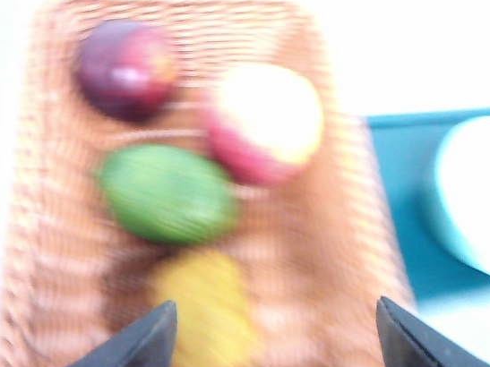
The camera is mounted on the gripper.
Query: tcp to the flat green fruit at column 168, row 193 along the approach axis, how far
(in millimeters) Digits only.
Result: 109
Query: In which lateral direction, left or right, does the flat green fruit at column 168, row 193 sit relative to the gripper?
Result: left
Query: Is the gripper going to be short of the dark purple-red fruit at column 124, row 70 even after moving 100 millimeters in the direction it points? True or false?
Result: true
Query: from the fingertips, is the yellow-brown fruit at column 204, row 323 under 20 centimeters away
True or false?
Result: true
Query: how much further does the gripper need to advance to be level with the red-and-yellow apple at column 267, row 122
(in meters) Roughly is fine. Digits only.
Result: 0.13
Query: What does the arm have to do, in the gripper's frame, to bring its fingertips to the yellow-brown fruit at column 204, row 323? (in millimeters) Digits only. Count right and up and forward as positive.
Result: -39, -56, 71
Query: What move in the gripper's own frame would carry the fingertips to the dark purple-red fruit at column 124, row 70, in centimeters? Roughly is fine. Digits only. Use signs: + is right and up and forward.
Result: -9, 7, 15
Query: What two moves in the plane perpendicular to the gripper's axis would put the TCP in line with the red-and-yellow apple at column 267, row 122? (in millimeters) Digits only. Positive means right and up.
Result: -7, 38
